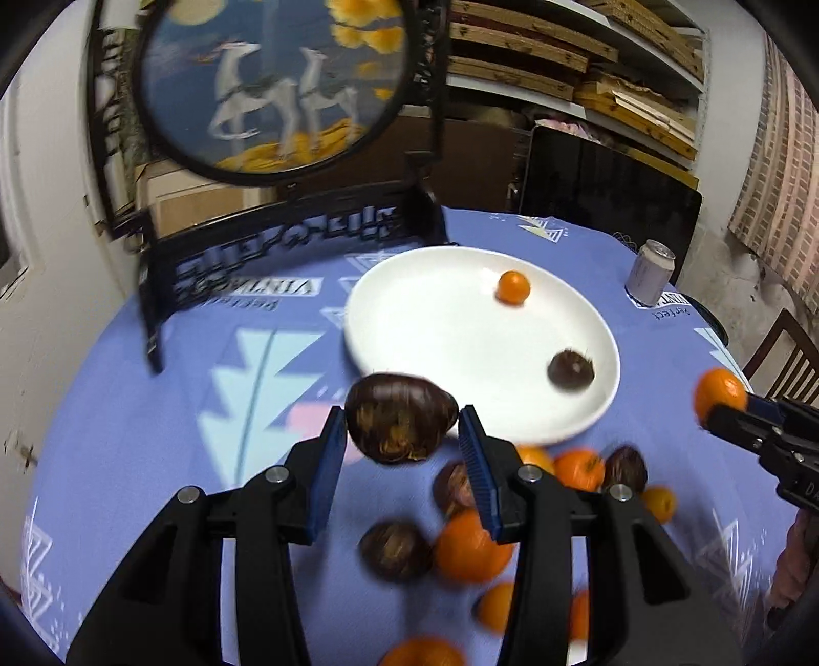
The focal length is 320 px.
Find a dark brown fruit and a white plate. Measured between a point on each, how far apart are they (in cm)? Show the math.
Dark brown fruit: pixel (401, 418), depth ≈ 10.8 cm
White plate: pixel (409, 328), depth ≈ 29.3 cm
Gap across the image ≈ 3.6 cm
Depth gap = 29.3 − 10.8 = 18.5 cm
Total distance = √(gap across the image² + depth gap²) = √(3.6² + 18.5²) = 18.8 cm
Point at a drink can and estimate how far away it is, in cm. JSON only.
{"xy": [651, 272], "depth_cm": 34.7}
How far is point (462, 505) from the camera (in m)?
0.163
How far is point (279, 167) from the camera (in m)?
0.271
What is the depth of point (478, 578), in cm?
12.3
